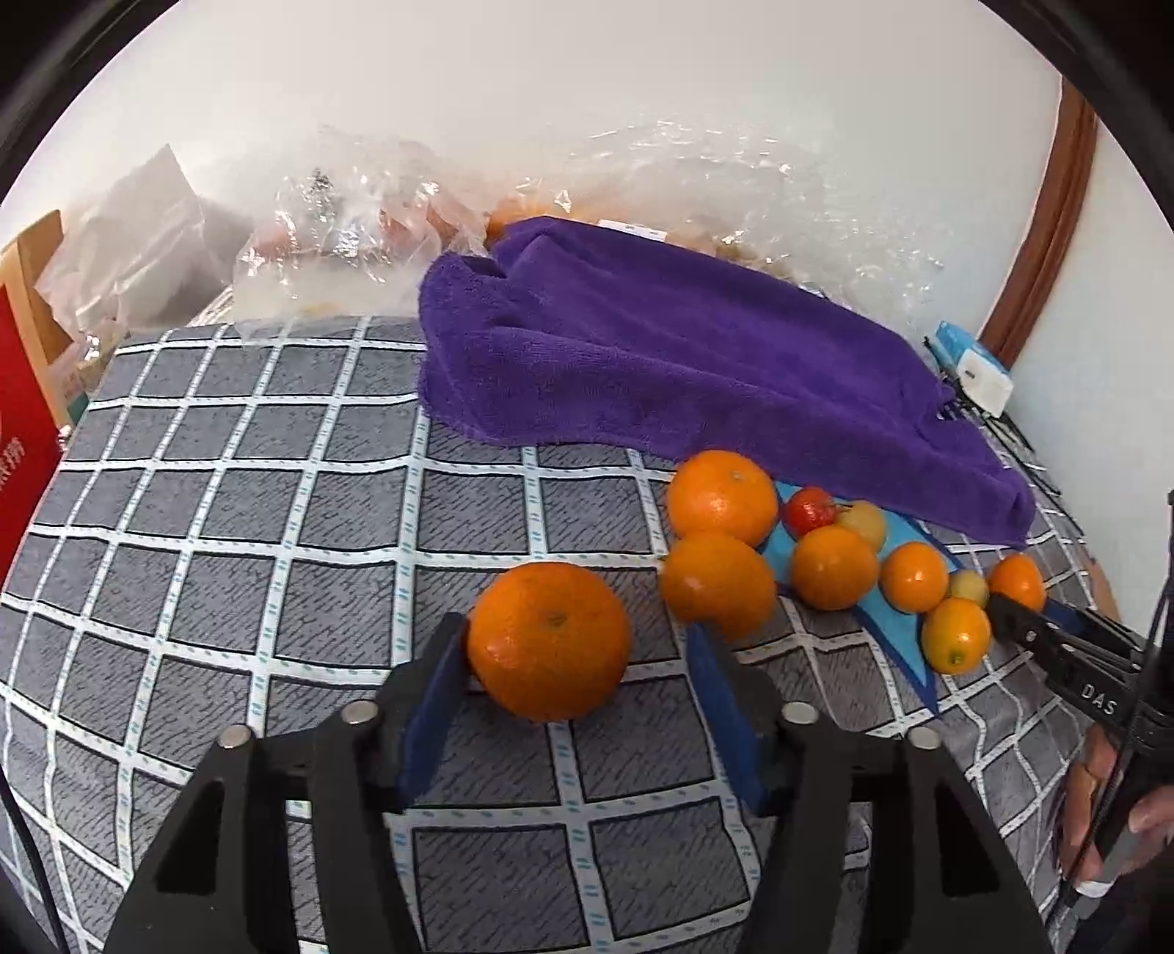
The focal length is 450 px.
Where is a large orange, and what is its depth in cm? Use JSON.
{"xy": [549, 639], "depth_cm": 9.4}
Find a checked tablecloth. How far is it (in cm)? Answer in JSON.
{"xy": [221, 529], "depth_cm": 12.0}
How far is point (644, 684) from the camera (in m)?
0.120
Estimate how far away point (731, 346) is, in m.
0.261
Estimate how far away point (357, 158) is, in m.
0.226
